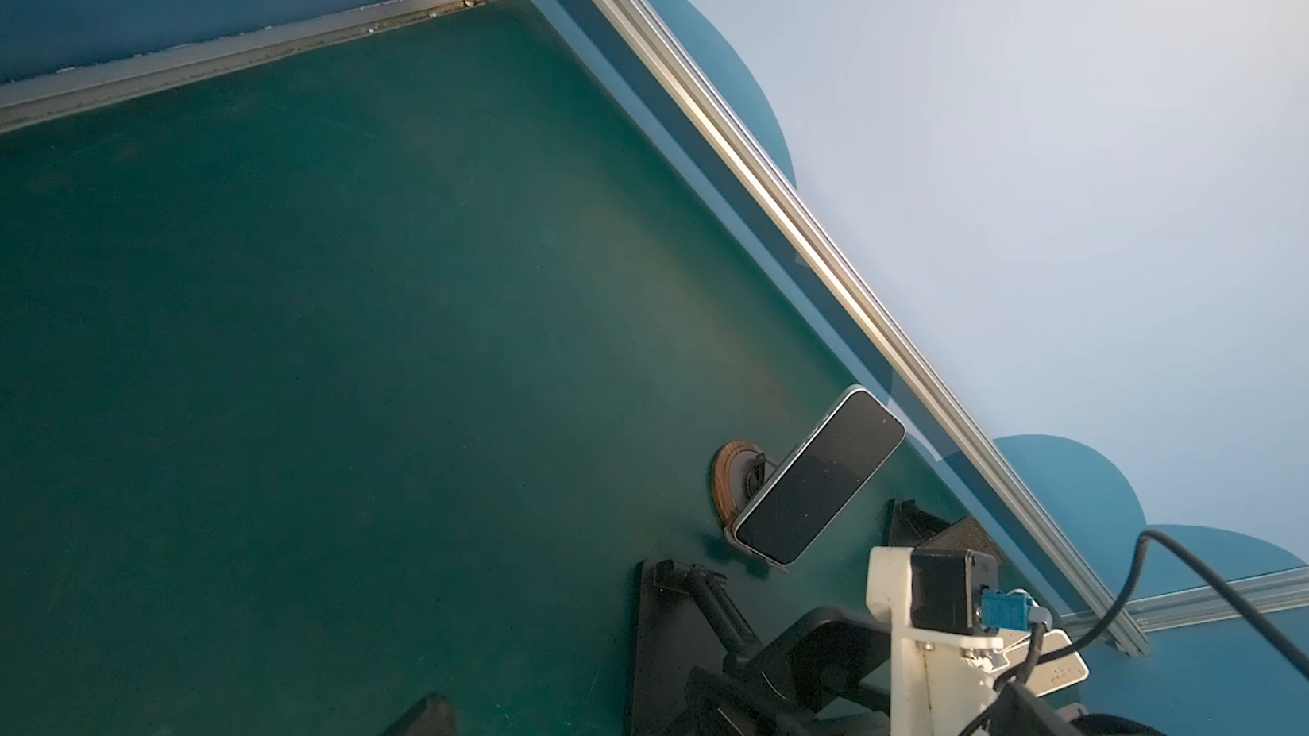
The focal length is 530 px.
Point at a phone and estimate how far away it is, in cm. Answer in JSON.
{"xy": [837, 459], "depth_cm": 39.6}
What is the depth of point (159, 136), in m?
0.258
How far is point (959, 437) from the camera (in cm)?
65.7
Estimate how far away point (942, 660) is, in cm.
18.5
